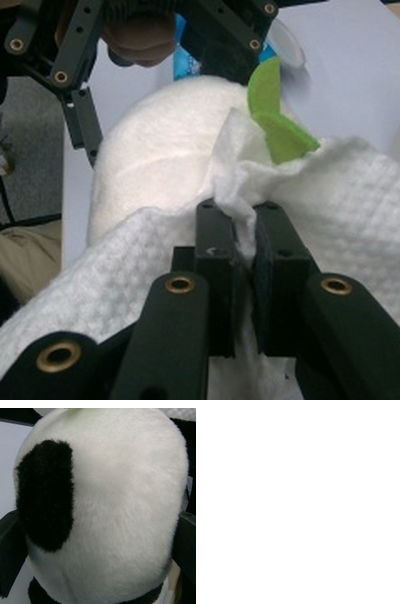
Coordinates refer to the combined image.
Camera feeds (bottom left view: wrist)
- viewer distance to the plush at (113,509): 80 mm
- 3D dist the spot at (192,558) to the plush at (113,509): 39 mm
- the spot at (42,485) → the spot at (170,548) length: 64 mm
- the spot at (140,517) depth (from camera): 82 mm
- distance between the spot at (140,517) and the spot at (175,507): 15 mm
